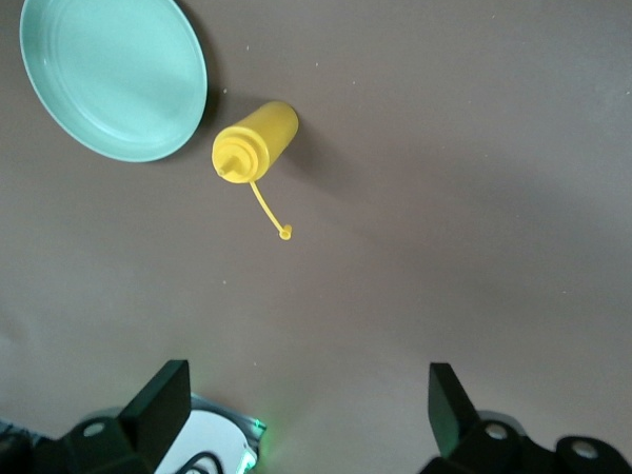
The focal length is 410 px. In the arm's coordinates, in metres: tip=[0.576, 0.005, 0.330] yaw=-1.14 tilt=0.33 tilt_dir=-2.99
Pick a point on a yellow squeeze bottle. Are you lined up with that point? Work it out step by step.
Yellow squeeze bottle: pixel (247, 147)
Where the gripper would land: (353, 155)
Error right in the image ≈ -0.078 m
Error up in the image ≈ 0.043 m
Image right, in the arm's axes = (cos(yaw), sin(yaw)) = (cos(-1.14), sin(-1.14)) = (0.418, -0.909)
Image up, in the arm's axes = (-sin(yaw), cos(yaw)) = (0.909, 0.418)
Move = error right × image right + error up × image up = -0.078 × (0.418, -0.909) + 0.043 × (0.909, 0.418) = (0.006, 0.089) m
Target = tip + move = (0.576, 0.005) + (0.006, 0.089) = (0.582, 0.094) m
Length of the move = √(0.006² + 0.089²) = 0.089 m
Lined up (within 0.02 m)? 0.089 ≥ 0.02, so no
